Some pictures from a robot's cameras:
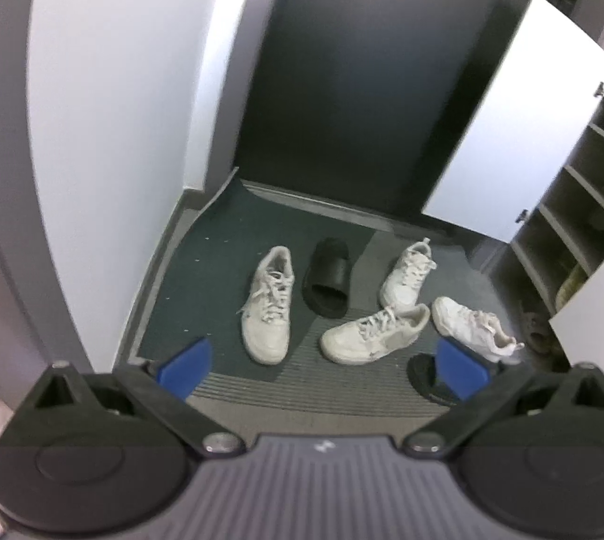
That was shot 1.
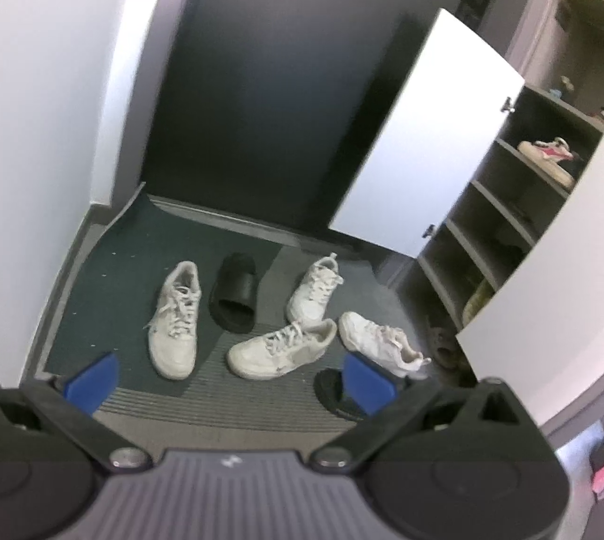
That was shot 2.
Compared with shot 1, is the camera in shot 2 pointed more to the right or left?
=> right
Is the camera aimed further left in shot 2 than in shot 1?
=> no
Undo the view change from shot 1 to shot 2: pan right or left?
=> left
